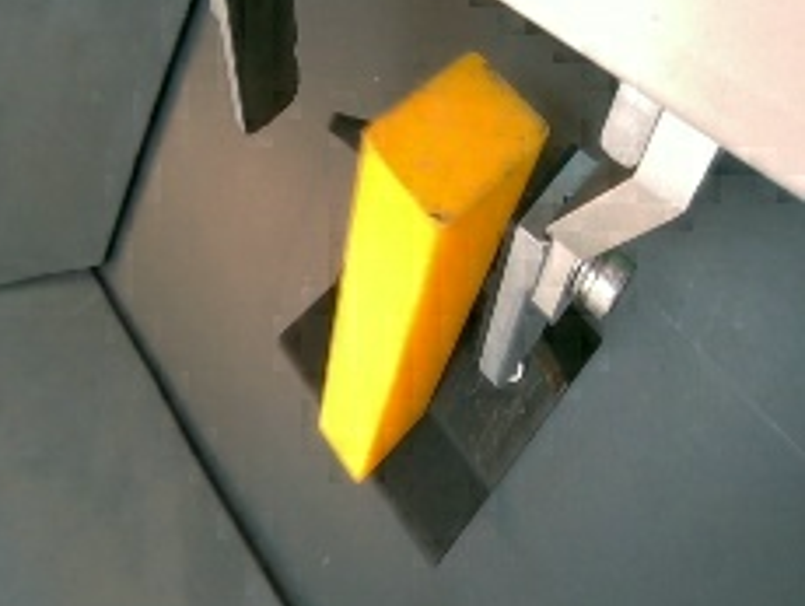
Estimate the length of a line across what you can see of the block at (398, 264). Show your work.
Physical size ≈ 15.3 cm
Edge pixels: (324, 433), (486, 65)
Size in the image = √((486 − 324)² + (433 − 65)²) = 402 px
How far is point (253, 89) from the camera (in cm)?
15.8
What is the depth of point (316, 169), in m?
0.319
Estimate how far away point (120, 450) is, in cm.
39.0
